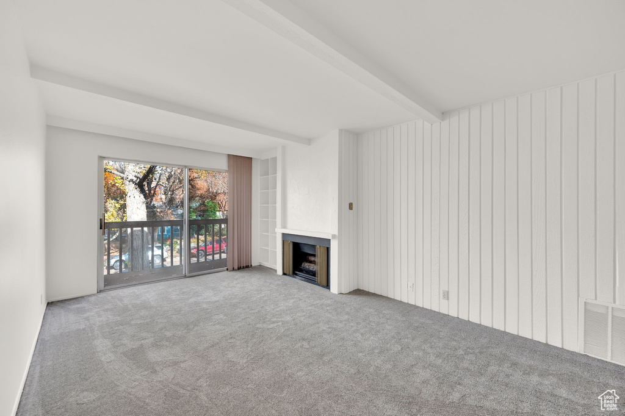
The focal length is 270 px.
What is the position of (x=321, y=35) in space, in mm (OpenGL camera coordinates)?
(55, 1075, -1705)

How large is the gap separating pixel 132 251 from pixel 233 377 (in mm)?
3459

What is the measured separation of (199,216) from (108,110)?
2.35 m

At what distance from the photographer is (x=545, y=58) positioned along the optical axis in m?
2.06

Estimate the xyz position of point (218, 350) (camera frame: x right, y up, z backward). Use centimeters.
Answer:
(-83, -125, -239)

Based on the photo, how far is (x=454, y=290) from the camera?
10.3 feet

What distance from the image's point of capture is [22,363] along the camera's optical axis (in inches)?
76.3

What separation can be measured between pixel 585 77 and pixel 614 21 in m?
0.81

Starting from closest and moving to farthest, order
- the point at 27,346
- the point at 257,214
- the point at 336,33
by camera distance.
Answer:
the point at 336,33 < the point at 27,346 < the point at 257,214

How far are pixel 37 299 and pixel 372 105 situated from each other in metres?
3.97

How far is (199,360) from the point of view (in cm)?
224

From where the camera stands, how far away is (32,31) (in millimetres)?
1780

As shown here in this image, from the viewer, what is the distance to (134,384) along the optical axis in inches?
76.3

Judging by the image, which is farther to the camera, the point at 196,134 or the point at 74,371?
the point at 196,134

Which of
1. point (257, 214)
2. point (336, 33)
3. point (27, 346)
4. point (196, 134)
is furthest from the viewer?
point (257, 214)

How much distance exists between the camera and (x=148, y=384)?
1938 mm

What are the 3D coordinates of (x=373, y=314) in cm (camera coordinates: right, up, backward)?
(72, -124, -319)

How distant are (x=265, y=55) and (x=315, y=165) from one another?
2.47 metres

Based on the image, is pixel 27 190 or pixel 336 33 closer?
pixel 336 33

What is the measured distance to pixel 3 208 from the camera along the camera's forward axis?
152 cm

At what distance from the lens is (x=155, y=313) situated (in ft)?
10.5

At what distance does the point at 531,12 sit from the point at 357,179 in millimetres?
2753
